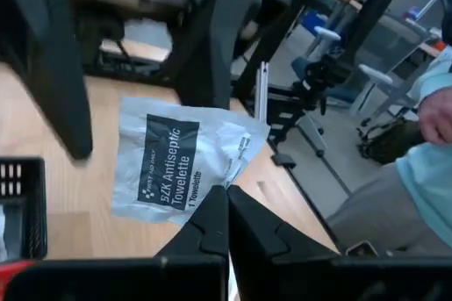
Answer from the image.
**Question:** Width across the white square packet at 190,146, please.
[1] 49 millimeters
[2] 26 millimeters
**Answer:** 1

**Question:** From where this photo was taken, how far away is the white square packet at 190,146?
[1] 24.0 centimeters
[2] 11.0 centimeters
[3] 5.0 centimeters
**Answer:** 2

